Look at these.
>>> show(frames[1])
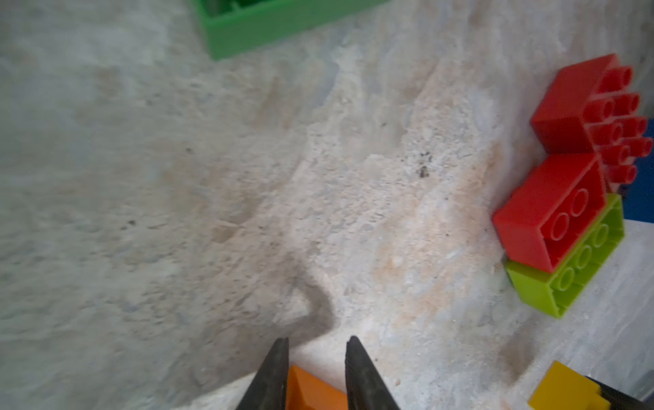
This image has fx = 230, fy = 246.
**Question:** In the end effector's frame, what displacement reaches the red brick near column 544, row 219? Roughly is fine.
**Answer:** The red brick near column 544, row 219 is 101 millimeters right, 40 millimeters up and 27 millimeters forward.

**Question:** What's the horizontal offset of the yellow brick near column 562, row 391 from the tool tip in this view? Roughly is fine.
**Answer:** 167 millimeters right, more or less.

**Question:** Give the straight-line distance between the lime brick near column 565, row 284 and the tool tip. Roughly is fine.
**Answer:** It measures 138 millimeters.

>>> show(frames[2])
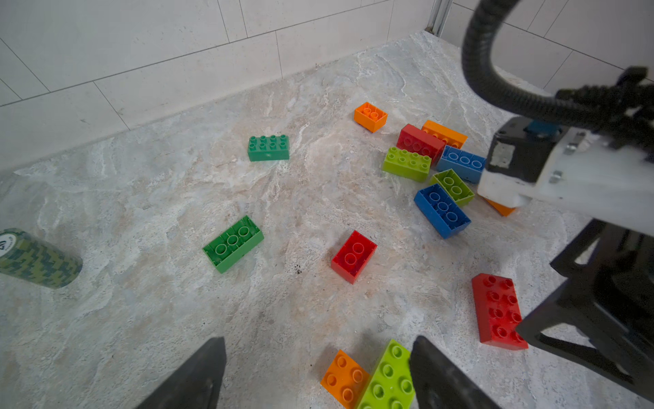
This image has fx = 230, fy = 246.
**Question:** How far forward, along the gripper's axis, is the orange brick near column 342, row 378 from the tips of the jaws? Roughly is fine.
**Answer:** 56 millimeters or so.

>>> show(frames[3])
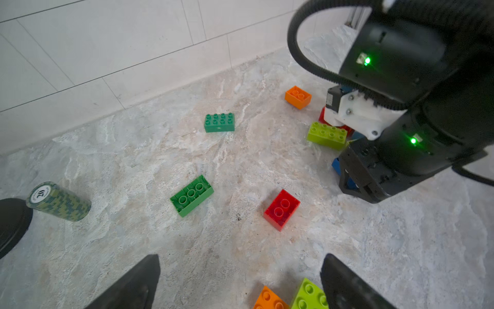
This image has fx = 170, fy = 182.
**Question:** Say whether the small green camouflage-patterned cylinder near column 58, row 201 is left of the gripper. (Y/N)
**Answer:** Y

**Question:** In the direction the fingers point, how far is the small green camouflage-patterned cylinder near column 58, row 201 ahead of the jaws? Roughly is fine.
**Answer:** 142 millimeters more.

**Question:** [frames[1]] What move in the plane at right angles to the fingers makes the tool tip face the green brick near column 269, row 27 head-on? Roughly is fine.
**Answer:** Move 13 millimeters left and 102 millimeters up to align with the green brick near column 269, row 27.

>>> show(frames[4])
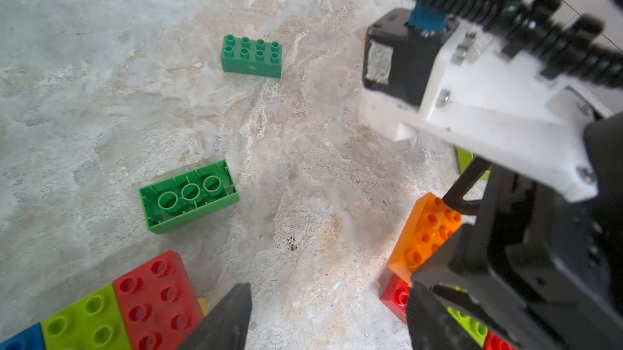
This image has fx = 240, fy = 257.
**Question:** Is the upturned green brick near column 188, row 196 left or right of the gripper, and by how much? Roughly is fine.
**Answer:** I'd say 111 millimeters left.

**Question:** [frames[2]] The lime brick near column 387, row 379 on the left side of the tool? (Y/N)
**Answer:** N

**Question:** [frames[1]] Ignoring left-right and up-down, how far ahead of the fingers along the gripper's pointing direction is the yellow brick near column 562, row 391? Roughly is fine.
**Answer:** 26 millimeters forward.

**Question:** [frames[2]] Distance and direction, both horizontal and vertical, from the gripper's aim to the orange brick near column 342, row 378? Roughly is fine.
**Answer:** Roughly 22 millimeters right and 122 millimeters down.

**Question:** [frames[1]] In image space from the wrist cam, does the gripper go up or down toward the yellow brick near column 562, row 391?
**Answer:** Should be down.

